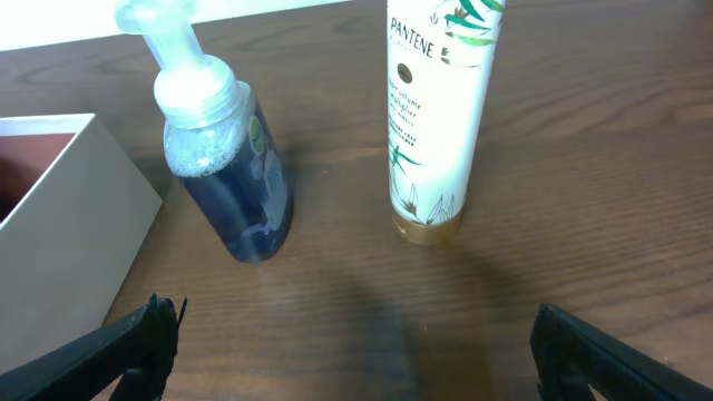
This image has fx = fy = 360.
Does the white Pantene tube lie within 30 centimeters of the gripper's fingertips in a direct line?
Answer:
Yes.
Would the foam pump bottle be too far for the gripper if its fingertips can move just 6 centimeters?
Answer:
Yes.
